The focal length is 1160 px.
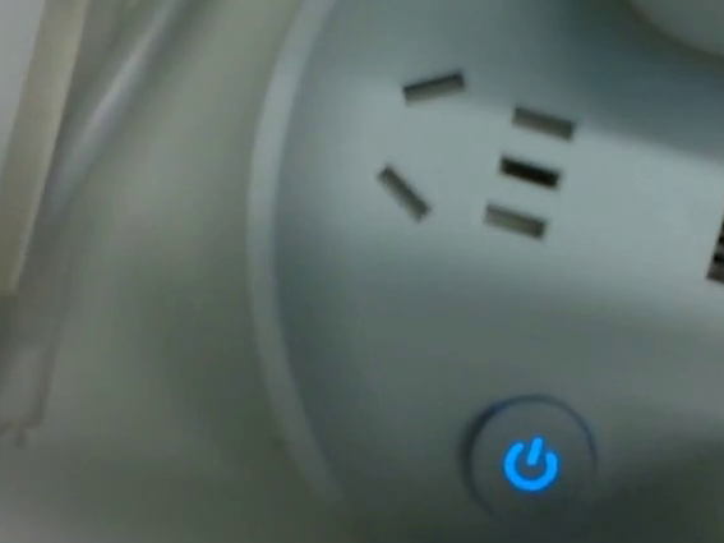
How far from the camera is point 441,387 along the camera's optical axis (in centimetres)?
14.3

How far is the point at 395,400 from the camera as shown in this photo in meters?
0.145

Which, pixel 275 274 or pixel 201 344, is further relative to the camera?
pixel 201 344

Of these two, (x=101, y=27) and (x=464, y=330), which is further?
(x=101, y=27)

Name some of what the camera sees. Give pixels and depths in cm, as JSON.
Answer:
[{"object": "blue button", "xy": [531, 465], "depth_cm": 13.9}]

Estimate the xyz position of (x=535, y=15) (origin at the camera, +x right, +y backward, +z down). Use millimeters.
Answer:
(21, -138, -31)

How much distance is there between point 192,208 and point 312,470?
45mm

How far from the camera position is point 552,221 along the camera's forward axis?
139mm

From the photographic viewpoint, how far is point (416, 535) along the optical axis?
0.145 meters

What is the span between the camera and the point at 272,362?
0.150 metres

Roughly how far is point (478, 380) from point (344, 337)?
1.8cm

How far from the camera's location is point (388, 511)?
14.6cm

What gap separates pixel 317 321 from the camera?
147mm

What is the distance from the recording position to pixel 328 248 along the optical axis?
5.73 inches

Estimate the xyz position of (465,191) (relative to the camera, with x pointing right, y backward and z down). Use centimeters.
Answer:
(1.3, -14.1, -1.0)

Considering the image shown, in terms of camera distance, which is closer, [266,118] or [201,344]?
[266,118]

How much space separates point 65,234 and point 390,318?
57 mm
